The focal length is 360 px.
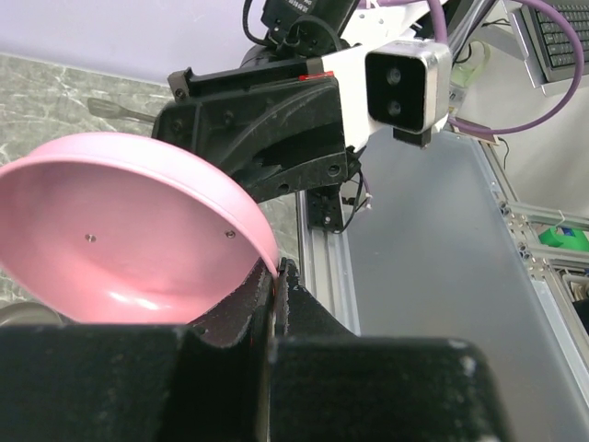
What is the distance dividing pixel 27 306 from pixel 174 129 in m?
0.408

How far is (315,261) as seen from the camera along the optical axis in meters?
0.633

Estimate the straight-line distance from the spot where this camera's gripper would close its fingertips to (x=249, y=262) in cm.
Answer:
1.2

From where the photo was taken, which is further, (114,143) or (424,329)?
(424,329)

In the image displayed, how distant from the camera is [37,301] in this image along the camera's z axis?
47.6 centimetres

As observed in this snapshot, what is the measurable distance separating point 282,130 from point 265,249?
0.287 feet

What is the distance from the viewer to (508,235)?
2.684 feet

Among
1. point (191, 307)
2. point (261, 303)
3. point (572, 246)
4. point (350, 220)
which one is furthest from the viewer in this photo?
point (572, 246)

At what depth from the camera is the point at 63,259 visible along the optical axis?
0.535 feet

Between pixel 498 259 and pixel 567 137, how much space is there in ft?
1.947

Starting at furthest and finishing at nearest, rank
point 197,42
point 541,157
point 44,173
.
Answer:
1. point 541,157
2. point 197,42
3. point 44,173

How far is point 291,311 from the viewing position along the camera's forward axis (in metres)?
0.089

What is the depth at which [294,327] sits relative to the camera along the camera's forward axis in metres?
0.079

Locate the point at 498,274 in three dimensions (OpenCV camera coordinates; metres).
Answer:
(0.424, 0.106, 0.739)

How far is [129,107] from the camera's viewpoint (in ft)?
2.378

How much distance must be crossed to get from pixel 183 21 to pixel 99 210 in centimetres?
72.1

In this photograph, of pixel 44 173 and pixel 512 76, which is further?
pixel 512 76

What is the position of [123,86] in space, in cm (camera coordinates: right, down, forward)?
(-35.8, -29.0, 75.4)

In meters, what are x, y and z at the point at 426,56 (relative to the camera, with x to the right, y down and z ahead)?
(0.064, -0.081, 0.173)

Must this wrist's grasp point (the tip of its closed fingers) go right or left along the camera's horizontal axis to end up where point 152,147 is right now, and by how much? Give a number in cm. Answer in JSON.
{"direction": "left", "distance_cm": 3.7}

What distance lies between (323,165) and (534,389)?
0.645 meters

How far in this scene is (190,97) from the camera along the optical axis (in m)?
0.204

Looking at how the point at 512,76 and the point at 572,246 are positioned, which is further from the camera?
the point at 512,76

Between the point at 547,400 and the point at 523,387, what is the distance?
46mm

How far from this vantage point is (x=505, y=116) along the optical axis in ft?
3.458

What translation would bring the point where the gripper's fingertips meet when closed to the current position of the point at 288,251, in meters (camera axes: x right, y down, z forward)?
(-0.002, 0.032, 0.482)

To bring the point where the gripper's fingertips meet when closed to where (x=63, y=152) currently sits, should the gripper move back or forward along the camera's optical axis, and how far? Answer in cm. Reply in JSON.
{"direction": "back", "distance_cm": 4.3}
